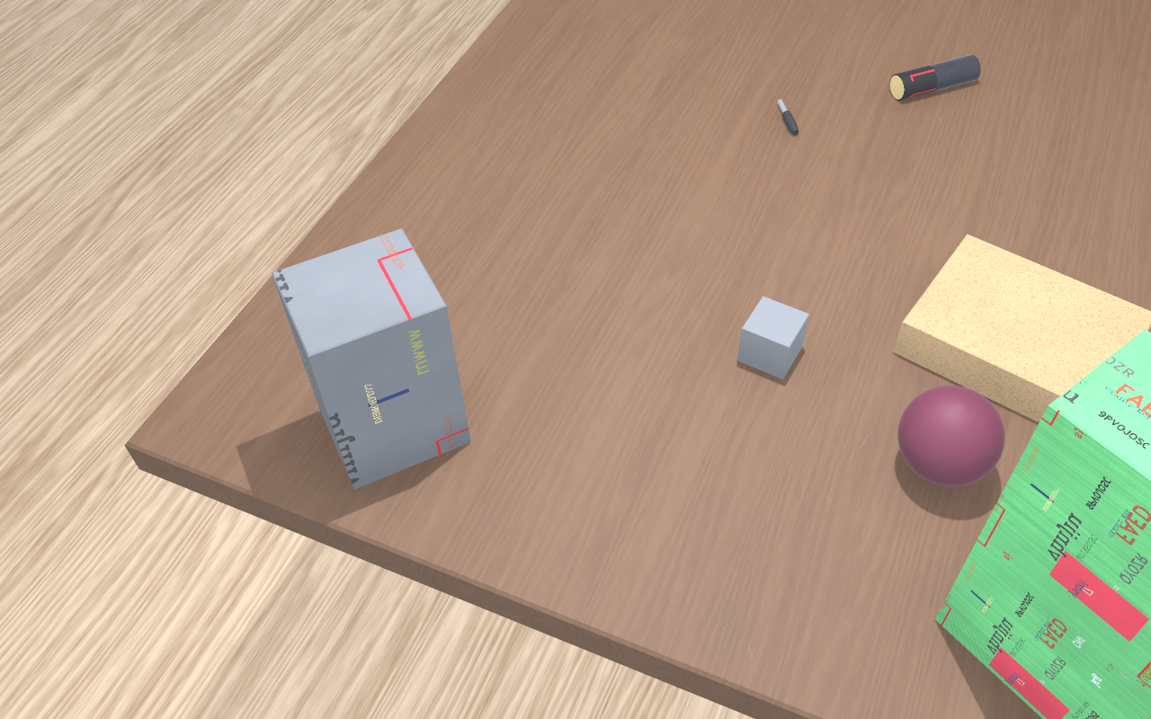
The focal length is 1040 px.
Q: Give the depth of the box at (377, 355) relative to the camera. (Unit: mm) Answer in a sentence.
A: From the viewpoint of this photo, the box at (377, 355) is 534 mm away.
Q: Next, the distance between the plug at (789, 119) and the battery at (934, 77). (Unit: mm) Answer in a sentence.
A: Between the plug at (789, 119) and the battery at (934, 77), the distance is 123 mm.
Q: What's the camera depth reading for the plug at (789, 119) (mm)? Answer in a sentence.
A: The z-distance from the camera to the plug at (789, 119) is 805 mm.
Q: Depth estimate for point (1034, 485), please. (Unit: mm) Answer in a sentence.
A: In this image, the depth of point (1034, 485) is roughly 431 mm.
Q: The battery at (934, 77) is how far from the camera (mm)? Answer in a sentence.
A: The z-distance from the camera to the battery at (934, 77) is 818 mm.
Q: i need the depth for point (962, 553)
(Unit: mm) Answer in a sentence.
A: Relative to the camera, point (962, 553) sits at a depth of 568 mm.
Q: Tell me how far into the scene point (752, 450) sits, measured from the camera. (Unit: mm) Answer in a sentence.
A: Point (752, 450) appears at a camera distance of 615 mm.
